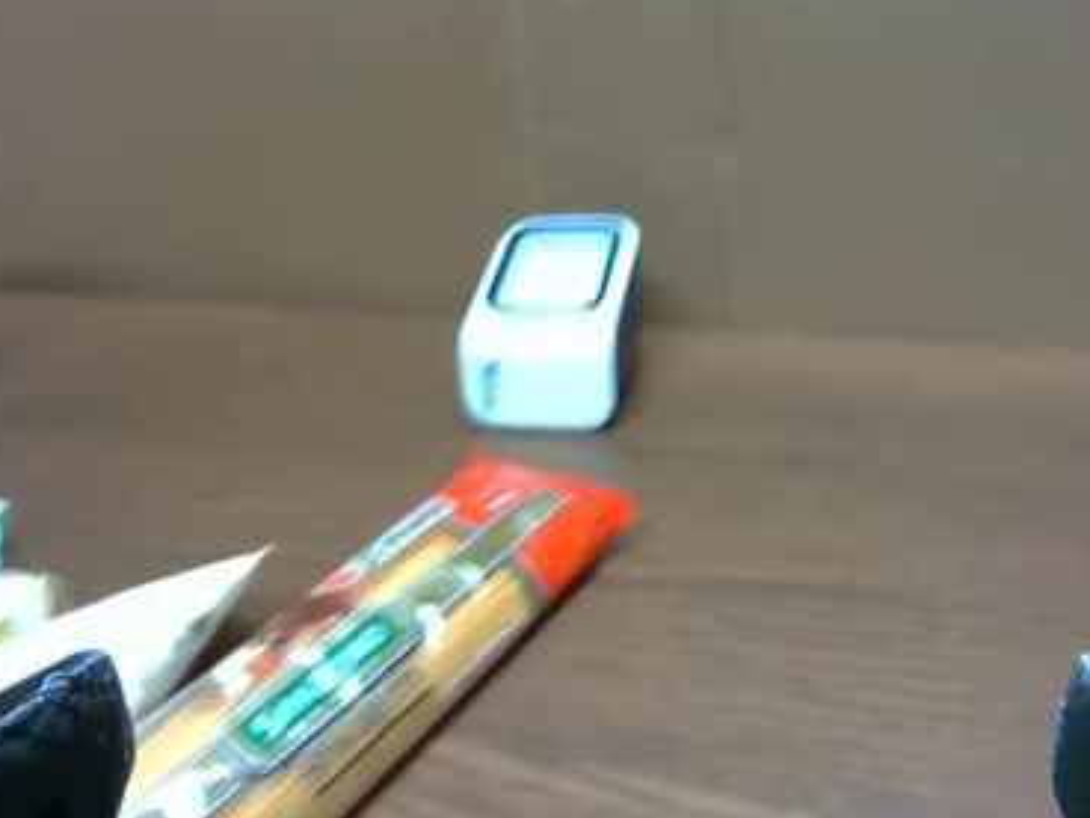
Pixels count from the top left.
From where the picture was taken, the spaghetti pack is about 346 millimetres away.
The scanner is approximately 96 millimetres in width.
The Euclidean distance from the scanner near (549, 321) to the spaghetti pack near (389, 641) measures 238 millimetres.
